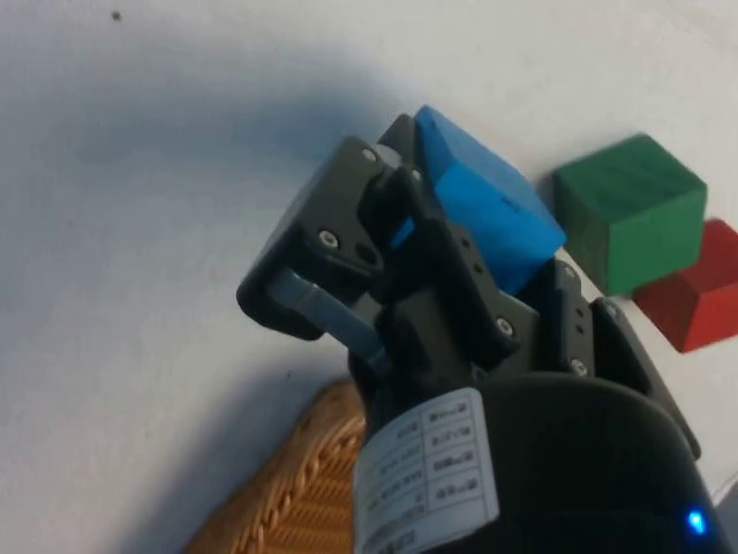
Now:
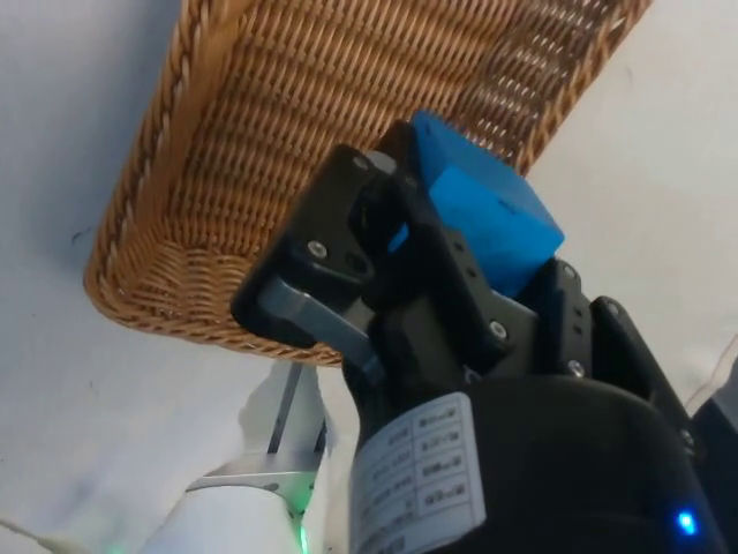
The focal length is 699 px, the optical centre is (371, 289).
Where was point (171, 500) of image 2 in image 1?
out of view
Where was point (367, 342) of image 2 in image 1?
moved
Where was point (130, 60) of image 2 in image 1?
[153, 523]
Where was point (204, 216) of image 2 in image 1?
out of view
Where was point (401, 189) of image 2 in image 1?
moved
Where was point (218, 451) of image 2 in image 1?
out of view
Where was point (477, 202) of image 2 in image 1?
moved
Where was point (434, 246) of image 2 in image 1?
moved
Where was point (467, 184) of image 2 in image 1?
moved
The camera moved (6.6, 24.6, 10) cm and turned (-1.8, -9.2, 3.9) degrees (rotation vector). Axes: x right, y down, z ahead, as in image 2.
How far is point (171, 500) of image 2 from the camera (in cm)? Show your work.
In image 1: out of view, so can't triangulate
Estimated depth ~ 56.8 cm
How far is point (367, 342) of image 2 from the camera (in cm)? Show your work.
In image 1: it moved, so can't triangulate
Estimated depth ~ 14.3 cm
